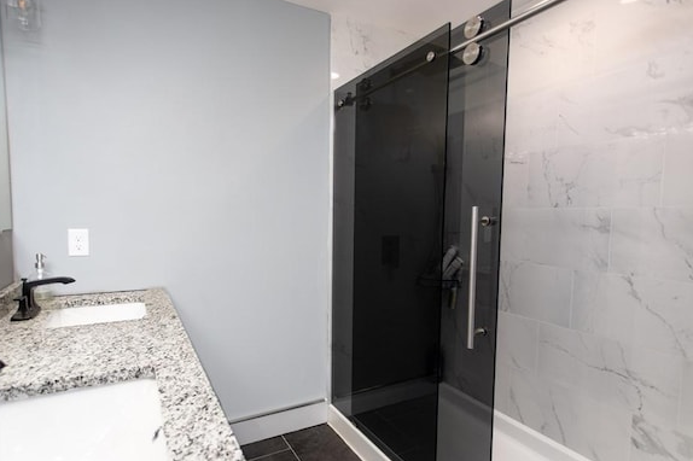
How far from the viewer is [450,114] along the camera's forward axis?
1569mm

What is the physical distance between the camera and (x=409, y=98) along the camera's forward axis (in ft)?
5.81

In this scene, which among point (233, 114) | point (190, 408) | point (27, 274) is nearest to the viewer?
point (190, 408)

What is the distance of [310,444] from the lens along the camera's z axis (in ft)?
6.80

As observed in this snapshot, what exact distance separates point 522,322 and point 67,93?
2.53 meters

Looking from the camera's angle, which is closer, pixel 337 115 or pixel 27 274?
pixel 27 274

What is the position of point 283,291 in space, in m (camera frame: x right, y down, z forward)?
(-0.37, 0.36, 2.15)

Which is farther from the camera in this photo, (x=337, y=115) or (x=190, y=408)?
(x=337, y=115)

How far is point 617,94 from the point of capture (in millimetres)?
1724

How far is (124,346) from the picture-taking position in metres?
1.04

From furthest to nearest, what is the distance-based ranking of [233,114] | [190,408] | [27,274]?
[233,114] → [27,274] → [190,408]

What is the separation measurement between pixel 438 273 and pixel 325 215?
86 cm

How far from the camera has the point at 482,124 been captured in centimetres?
151

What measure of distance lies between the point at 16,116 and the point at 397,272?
1809 mm

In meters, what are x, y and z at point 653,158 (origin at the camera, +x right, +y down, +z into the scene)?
(1.29, -0.30, 1.60)

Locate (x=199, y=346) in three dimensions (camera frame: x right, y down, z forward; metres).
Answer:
(-0.77, 0.61, 1.93)

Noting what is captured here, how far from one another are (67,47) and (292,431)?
2260 mm

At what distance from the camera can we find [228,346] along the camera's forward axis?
200cm

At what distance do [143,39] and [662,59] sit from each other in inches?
89.5

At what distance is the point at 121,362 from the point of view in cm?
92

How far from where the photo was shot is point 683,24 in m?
1.52

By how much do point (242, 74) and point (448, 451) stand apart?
6.76 feet
